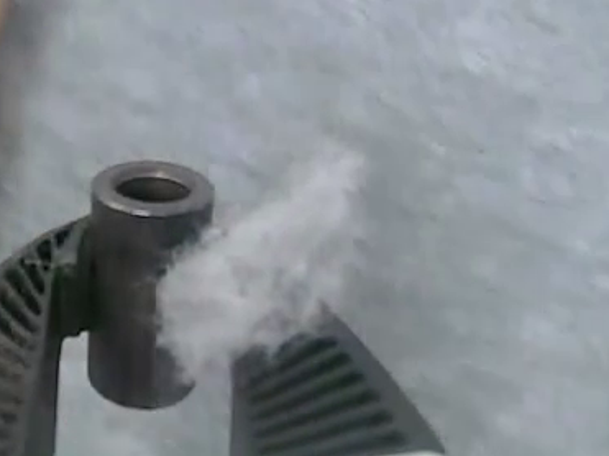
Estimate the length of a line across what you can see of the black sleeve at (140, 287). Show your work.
True span ≈ 4.1 cm
Endpoints: (127, 406), (155, 161)
Apparent span = √((155 - 127)² + (406 - 161)²) = 247 px
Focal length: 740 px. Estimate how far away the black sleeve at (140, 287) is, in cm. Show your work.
Depth = focal length × true span / apparent span = 740 × 4.1 / 247 = 12.3 cm
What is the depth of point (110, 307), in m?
0.117
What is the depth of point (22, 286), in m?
0.112
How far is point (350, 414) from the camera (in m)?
0.088
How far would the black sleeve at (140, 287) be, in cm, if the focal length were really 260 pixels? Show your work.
Depth = focal length × true span / apparent span = 260 × 4.1 / 247 = 4.3 cm
